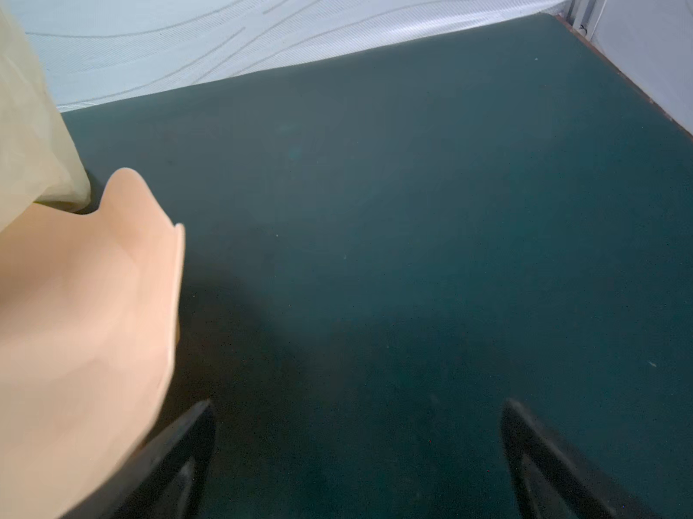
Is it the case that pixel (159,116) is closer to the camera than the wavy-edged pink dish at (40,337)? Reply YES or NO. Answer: NO.
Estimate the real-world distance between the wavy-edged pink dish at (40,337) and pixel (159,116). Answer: Around 28.1 centimetres.
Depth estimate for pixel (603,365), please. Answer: Somewhere near 14.7 centimetres.
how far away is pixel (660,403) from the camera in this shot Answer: It's about 13.5 centimetres away.
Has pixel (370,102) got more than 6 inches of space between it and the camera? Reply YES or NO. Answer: YES.
